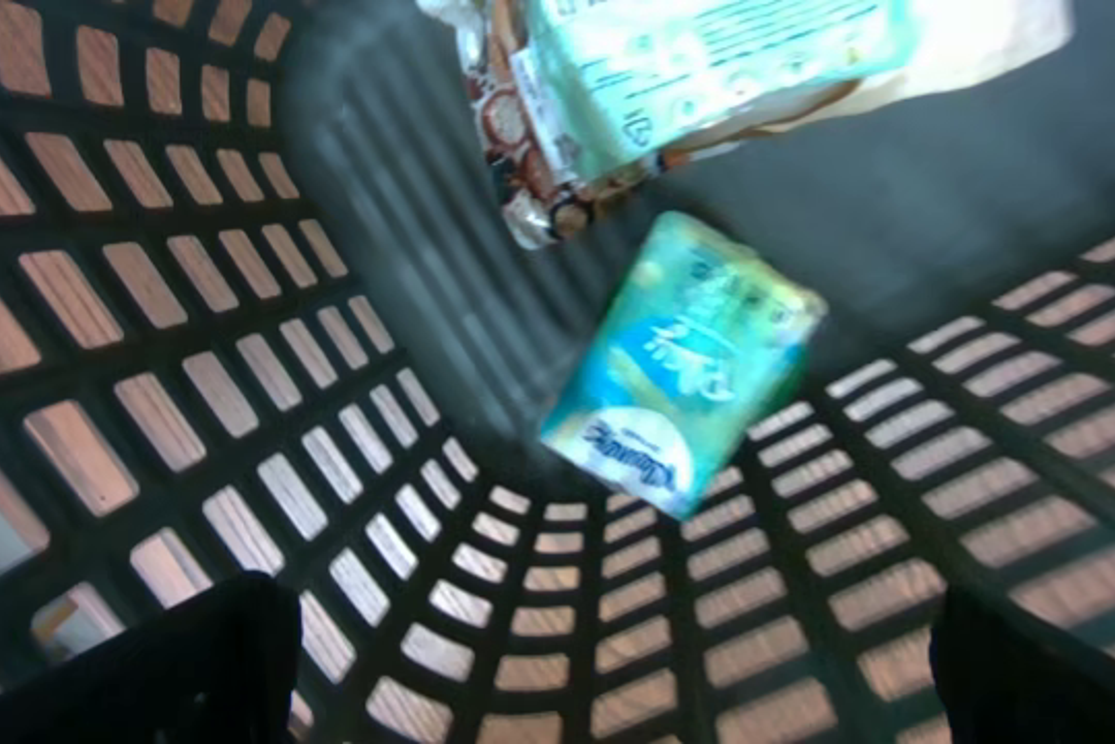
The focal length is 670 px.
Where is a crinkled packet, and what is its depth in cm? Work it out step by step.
Position in the image: (696, 350)
Endpoints: (618, 486), (751, 250)
Size in the image = √((751 − 618)² + (486 − 250)²) = 271 px
Physical size ≈ 7.6 cm
Depth = focal length × physical size ÷ size in the image = 670 × 7.6 ÷ 271 = 18.8 cm
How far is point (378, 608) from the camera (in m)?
0.202
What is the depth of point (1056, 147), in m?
0.268
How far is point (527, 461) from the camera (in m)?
0.309
